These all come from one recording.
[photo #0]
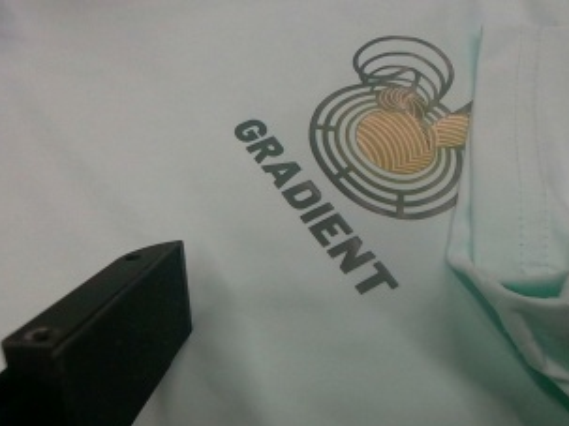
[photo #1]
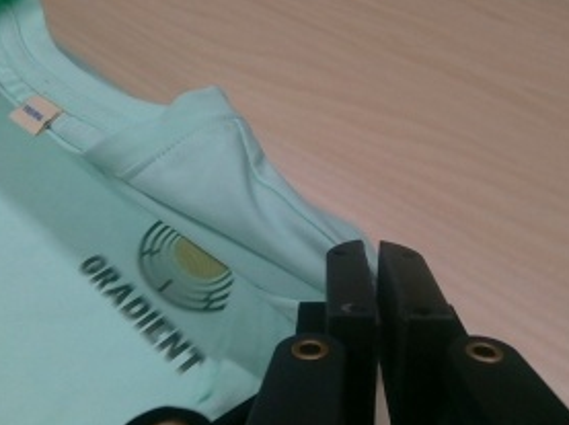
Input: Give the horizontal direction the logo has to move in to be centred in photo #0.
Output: left
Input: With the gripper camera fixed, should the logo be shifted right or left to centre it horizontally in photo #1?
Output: right
